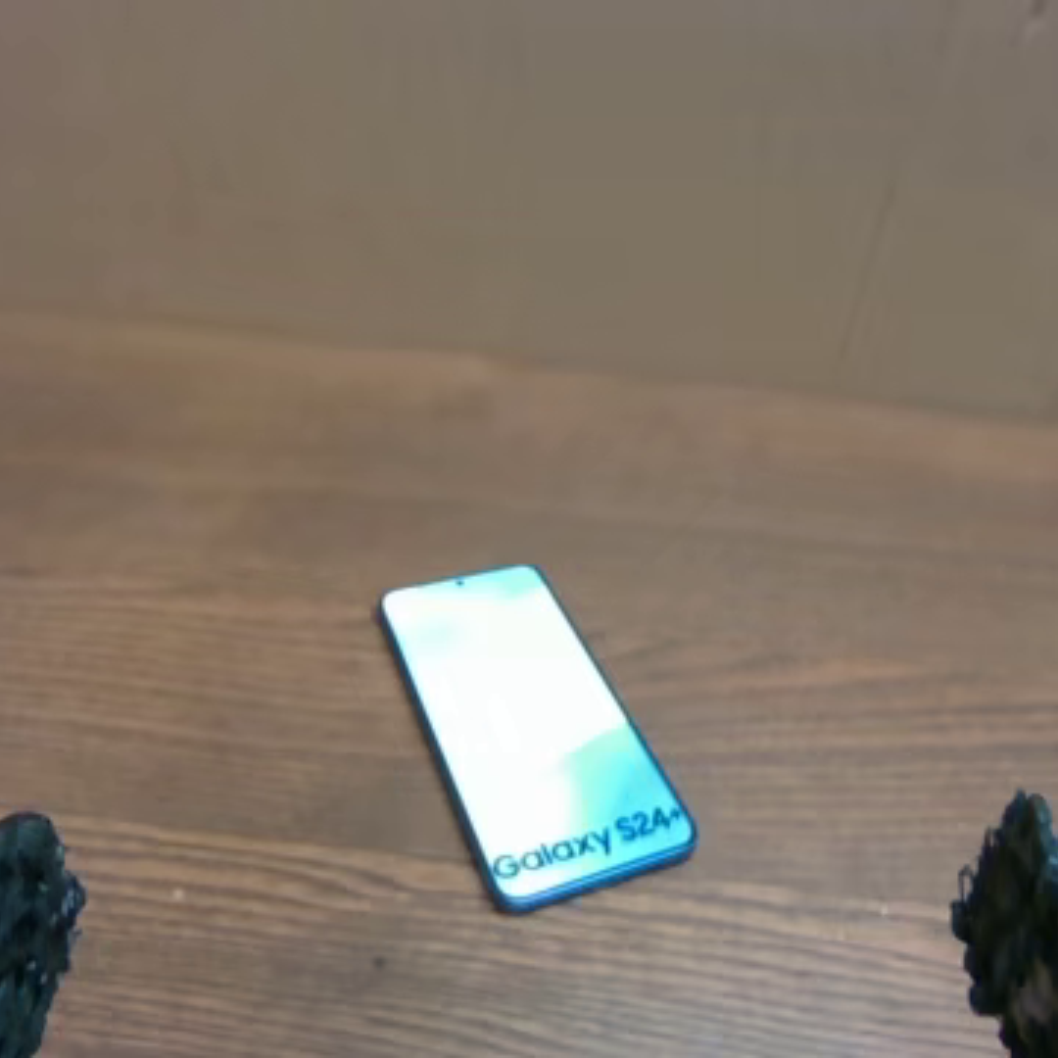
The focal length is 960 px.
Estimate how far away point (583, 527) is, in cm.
48.2
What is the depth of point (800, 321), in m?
0.601
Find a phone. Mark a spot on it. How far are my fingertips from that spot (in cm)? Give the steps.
Where the fingertips would meet: at (527, 868), depth ≈ 9.5 cm
Phone: at (571, 809), depth ≈ 33.4 cm
Ahead = object depth - fingertip depth = 33.4 - 9.5 = 23.9 cm
Right of the fingertips ≈ 1.3 cm
Down from the fingertips ≈ 6.4 cm
Straight-line distance = √(ahead² + right² + down²) = √(23.9² + 1.3² + 6.4²) = 24.8 cm
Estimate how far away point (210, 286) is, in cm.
61.7
